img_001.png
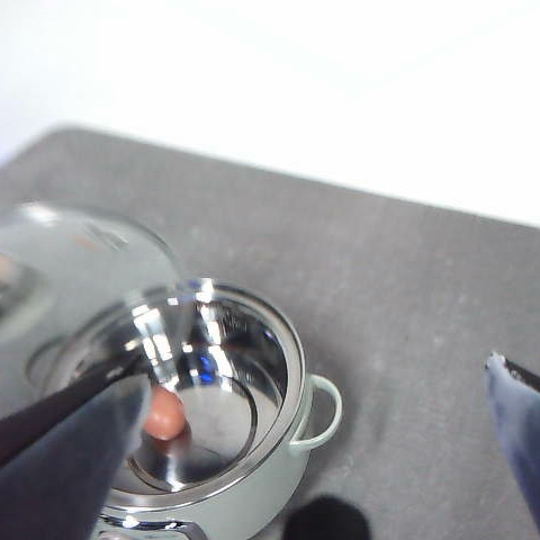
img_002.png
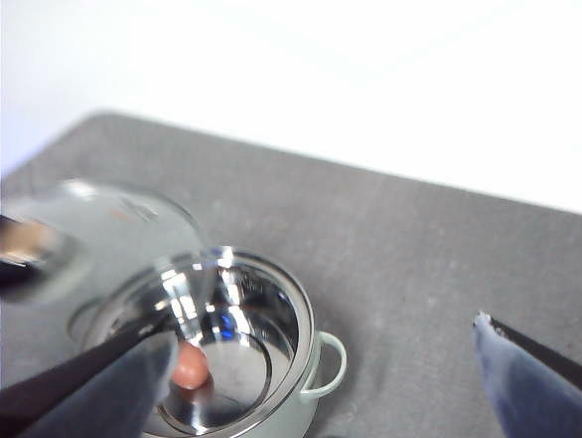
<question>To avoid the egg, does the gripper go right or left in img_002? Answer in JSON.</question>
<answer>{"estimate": "right"}</answer>
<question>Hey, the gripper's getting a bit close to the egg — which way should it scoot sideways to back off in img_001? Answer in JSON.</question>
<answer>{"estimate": "right"}</answer>
